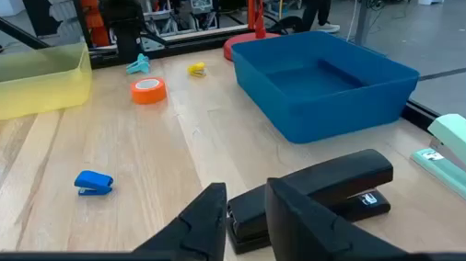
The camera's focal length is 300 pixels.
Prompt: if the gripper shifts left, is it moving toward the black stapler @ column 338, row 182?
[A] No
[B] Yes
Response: [A]

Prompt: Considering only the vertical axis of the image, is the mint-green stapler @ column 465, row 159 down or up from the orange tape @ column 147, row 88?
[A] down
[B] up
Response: [A]

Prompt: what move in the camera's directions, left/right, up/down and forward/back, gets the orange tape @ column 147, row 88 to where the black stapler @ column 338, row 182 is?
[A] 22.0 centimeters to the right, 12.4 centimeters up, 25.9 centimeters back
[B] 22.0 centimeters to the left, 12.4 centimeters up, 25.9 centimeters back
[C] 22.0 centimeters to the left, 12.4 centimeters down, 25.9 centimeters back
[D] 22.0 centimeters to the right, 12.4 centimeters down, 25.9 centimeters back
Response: [D]

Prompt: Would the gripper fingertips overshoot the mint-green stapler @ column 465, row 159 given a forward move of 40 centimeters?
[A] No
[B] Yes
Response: [B]

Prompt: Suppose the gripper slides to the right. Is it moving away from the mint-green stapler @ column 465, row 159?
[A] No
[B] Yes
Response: [A]

